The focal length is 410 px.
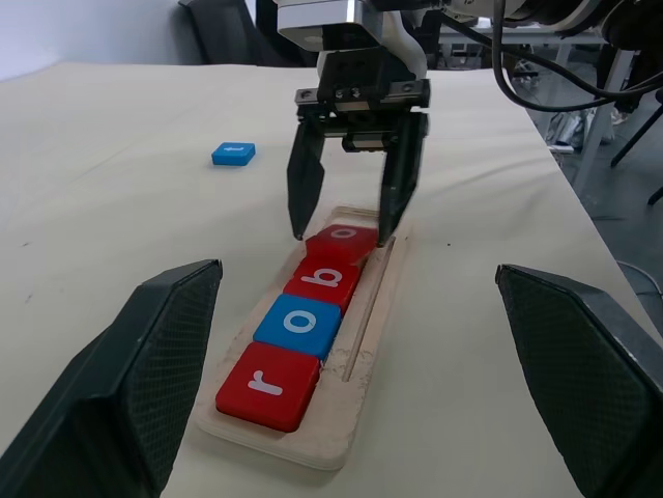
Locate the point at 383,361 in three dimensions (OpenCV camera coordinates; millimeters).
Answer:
(24, 50, 188)

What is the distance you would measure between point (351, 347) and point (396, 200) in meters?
0.085

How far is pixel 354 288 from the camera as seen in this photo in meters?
0.207

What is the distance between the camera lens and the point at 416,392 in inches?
6.77

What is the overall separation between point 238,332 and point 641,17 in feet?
1.028

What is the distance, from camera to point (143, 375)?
0.206 ft

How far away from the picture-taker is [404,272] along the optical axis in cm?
23.7

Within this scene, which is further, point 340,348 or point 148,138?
point 148,138

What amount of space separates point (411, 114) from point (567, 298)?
16.3 centimetres

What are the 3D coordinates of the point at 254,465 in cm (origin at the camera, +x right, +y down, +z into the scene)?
(-2.8, 7.8, 14.9)

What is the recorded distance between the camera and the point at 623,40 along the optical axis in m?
0.273

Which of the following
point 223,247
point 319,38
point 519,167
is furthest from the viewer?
point 519,167

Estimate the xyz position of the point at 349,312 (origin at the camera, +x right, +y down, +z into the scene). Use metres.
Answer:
(0.009, 0.029, 0.196)

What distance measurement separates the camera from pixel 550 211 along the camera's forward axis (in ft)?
0.962

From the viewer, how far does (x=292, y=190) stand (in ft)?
0.759

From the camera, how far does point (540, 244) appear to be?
0.258 meters

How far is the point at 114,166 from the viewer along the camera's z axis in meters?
0.374

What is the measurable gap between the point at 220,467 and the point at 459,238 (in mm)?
189

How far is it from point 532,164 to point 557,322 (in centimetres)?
32.6

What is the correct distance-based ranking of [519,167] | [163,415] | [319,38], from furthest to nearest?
[519,167], [319,38], [163,415]

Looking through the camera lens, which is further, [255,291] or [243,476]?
[255,291]

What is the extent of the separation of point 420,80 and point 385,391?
0.158 m
